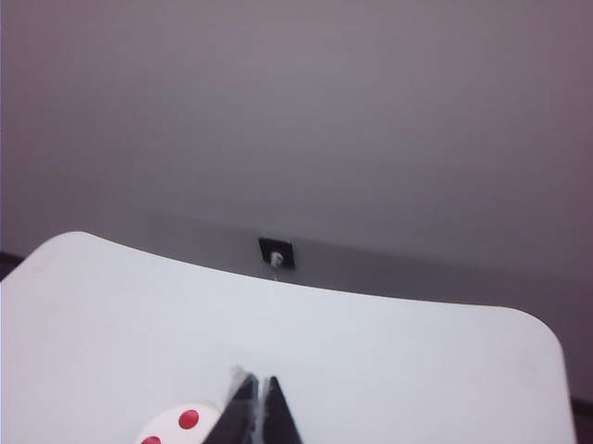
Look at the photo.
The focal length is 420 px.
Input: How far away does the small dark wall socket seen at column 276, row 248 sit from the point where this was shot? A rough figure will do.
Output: 104 centimeters
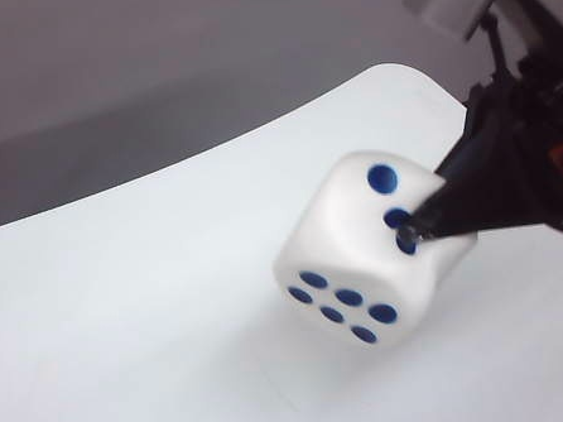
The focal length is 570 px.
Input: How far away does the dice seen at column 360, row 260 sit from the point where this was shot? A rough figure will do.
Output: 27 centimeters
